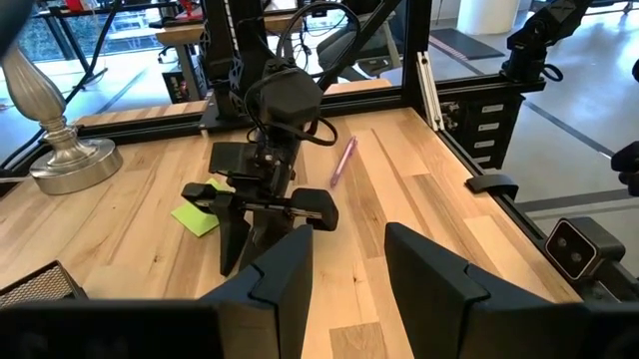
Input: Find the depth of pixel (x=586, y=133). Use mm. Just the number.
Output: 2279
Input: depth check: pixel (x=595, y=92) beyond pixel (x=364, y=245)? Answer yes or no.
Output: yes
Input: what depth is pixel (x=295, y=235) at
Use mm. Just the number.
Output: 94
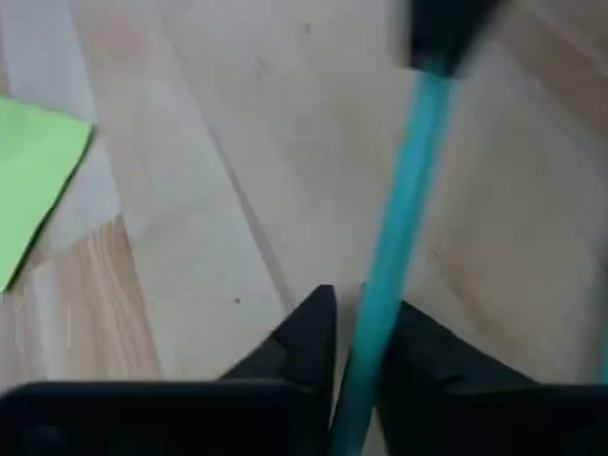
Input: Find the depth of pixel (x=460, y=183). Use mm. Just the number.
Output: 110
Input: depth check: pixel (x=232, y=156) beyond pixel (x=110, y=69)? Answer yes or no.
Output: no
Input: what depth is pixel (x=210, y=156) at
Use mm. Just the number.
Output: 143
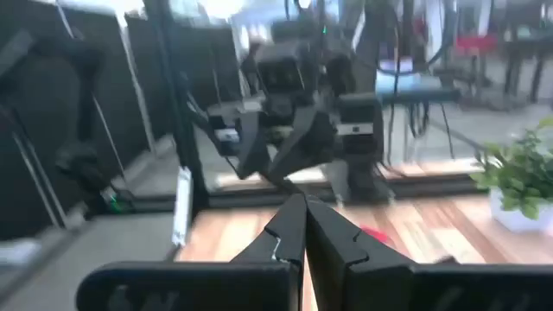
Input: Find the depth of pixel (x=364, y=124). Use mm. Just the number.
Output: 261
Input: depth check: pixel (x=318, y=214) beyond pixel (x=132, y=284)? Answer yes or no.
Output: yes
Input: what depth is pixel (x=264, y=121) at
Use mm. Just the number.
Output: 296
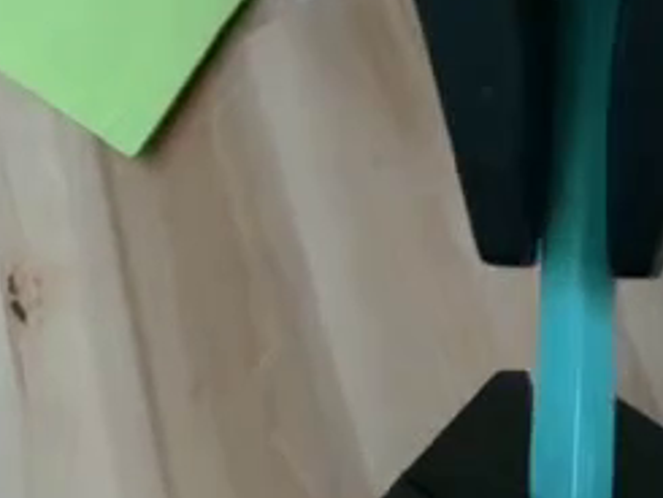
Input: Find the depth of pixel (x=483, y=17). Use mm. Just the number.
Output: 72
Input: depth check: pixel (x=82, y=388) beyond pixel (x=658, y=171)? Answer yes or no.
Output: yes
Input: what depth is pixel (x=234, y=485) at
Use mm. Just the number.
Output: 142
